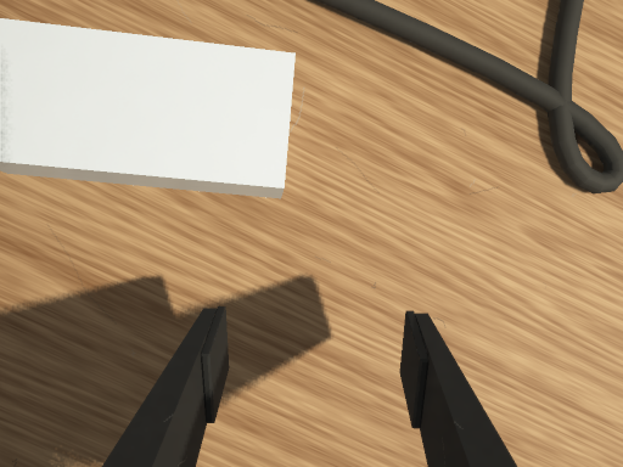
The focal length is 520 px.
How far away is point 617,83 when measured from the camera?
0.542ft

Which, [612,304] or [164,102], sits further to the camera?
[612,304]

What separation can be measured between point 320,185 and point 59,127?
0.071 m

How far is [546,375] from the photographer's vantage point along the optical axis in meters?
0.156

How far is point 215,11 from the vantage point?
0.153m

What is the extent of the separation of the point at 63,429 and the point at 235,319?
55 mm

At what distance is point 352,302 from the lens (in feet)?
0.498

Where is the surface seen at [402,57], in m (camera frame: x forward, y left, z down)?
(0.158, -0.028, -0.054)

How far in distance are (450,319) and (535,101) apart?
0.071 metres

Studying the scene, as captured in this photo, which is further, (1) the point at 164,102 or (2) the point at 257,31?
(2) the point at 257,31

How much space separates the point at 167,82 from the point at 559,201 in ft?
0.395

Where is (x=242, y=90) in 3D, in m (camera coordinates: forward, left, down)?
(0.133, 0.018, -0.037)

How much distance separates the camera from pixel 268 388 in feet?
0.484

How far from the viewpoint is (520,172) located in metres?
0.160

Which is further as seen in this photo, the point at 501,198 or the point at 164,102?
the point at 501,198

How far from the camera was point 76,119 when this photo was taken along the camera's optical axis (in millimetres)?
128

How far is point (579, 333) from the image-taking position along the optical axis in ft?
0.519
